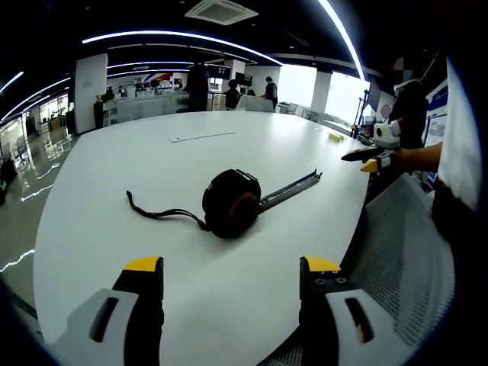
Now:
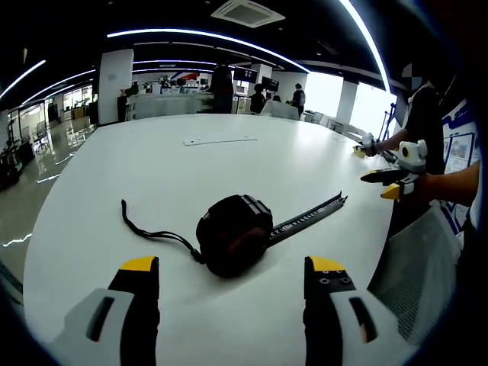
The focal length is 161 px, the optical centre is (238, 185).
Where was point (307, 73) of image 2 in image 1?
[280, 66]
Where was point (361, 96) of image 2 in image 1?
[335, 85]
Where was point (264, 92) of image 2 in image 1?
[238, 88]
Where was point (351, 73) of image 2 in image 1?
[325, 63]
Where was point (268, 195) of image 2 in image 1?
hidden
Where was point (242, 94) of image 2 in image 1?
[216, 91]
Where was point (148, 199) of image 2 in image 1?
[149, 189]
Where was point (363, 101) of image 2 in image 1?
[337, 89]
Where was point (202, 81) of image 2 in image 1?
[175, 81]
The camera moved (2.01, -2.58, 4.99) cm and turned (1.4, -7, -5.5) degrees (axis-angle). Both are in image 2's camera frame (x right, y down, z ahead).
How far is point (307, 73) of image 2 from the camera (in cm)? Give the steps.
Same point in image 1: (280, 66)
Lens distortion: too large to triangulate
Depth: about 493.7 cm
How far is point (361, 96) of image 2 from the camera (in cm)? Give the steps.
Same point in image 1: (335, 85)
Lens distortion: too large to triangulate
Depth: about 350.2 cm
